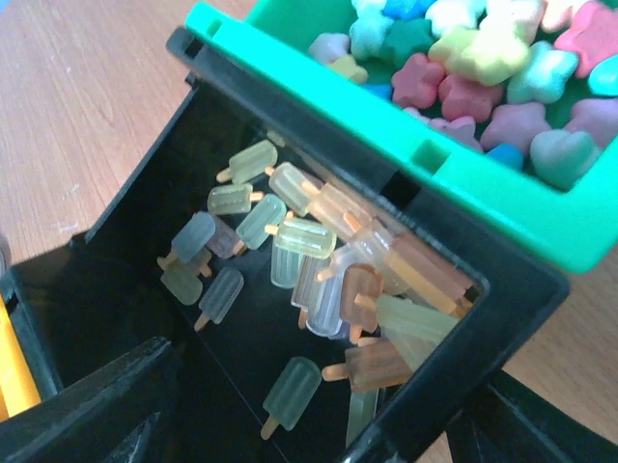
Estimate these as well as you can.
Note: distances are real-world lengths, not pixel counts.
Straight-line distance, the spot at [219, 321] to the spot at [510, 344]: 143 mm.
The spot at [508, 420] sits 65 mm from the camera.
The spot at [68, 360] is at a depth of 124 mm.
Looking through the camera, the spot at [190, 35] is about 128 mm away.
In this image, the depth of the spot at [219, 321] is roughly 182 mm.
